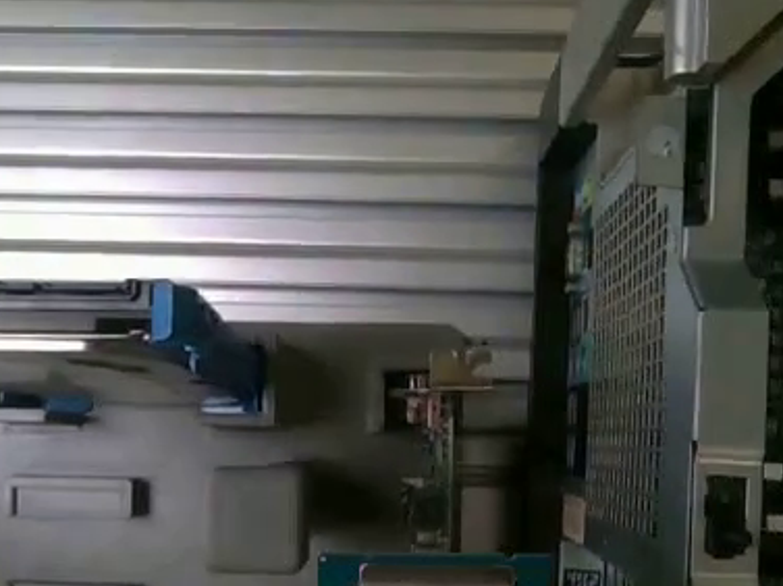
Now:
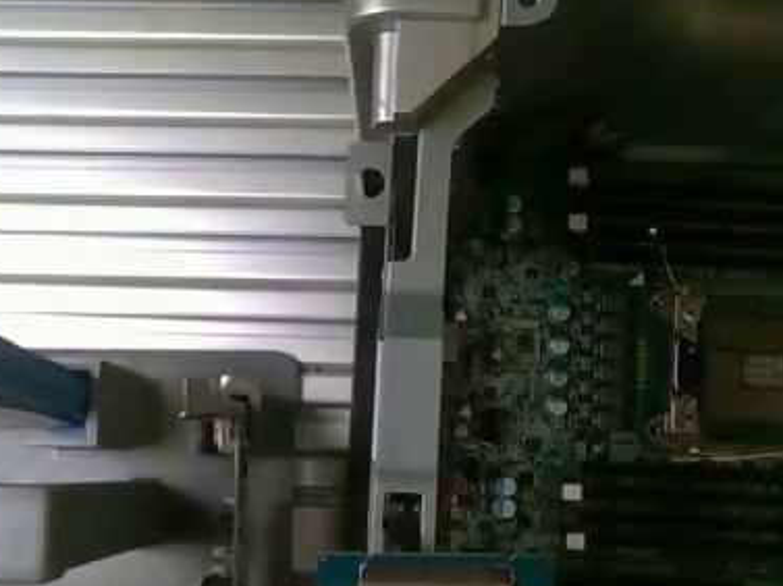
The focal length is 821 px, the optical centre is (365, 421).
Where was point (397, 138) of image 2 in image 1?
[691, 91]
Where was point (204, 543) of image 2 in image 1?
[382, 527]
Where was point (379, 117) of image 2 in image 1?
[675, 68]
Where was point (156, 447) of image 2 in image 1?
[319, 426]
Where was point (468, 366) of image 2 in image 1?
hidden
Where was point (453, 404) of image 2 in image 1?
hidden
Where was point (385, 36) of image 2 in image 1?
out of view
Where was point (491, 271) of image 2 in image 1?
hidden
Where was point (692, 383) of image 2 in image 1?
out of view
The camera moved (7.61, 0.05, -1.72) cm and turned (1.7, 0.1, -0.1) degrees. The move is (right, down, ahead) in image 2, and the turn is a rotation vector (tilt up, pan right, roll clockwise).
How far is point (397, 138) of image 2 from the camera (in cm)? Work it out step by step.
In image 1: (691, 91)
Lens distortion: small
Corrected for the turn = (691, 91) rotated by (-1.7, -0.1, 0.1) degrees = (686, 120)
Parallax in x = 686 - 397 = 289 px
Pixels from centre = 686 - 365 = 321 px
Depth = (focal length * move right - pixels from centre * move ahead) / parallax = (821 * 7.61 - 321 * (-1.72)) / 289 = (6247.81 - (-552.12)) / 289 = 6799.93 / 289 = 23.5 cm
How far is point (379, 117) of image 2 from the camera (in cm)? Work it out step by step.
In image 1: (675, 68)
Lens distortion: small
Corrected for the turn = (675, 68) rotated by (-1.7, -0.1, 0.1) degrees = (670, 97)
Parallax in x = 670 - 379 = 291 px
Pixels from centre = 670 - 365 = 305 px
Depth = (focal length * move right - pixels from centre * move ahead) / parallax = (821 * 7.61 - 305 * (-1.72)) / 291 = (6247.81 - (-524.6)) / 291 = 6772.41 / 291 = 23.3 cm
